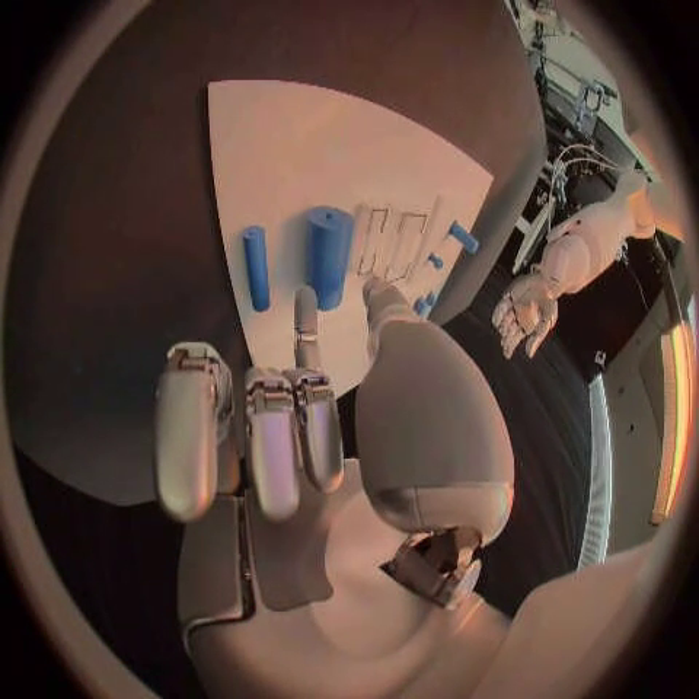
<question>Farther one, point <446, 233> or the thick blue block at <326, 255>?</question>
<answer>point <446, 233></answer>
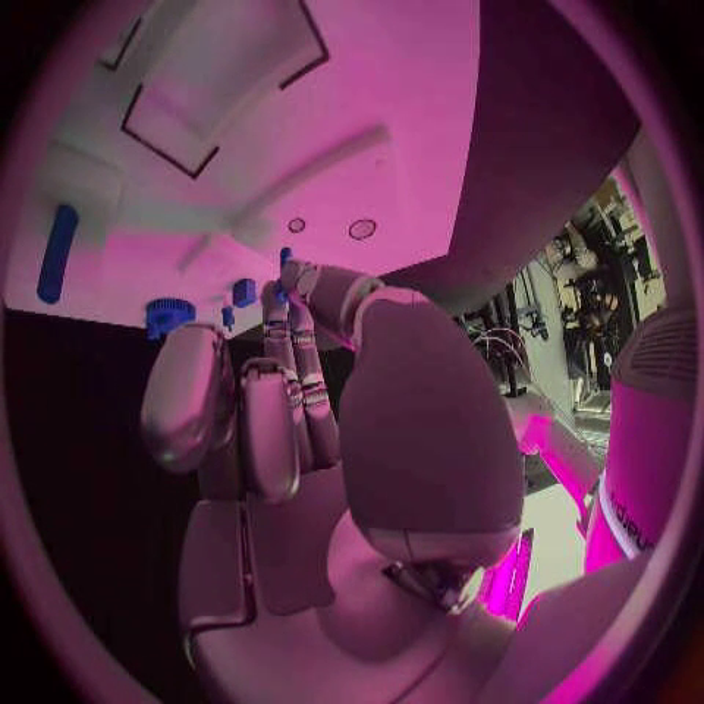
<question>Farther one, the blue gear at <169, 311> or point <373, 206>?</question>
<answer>blue gear at <169, 311></answer>
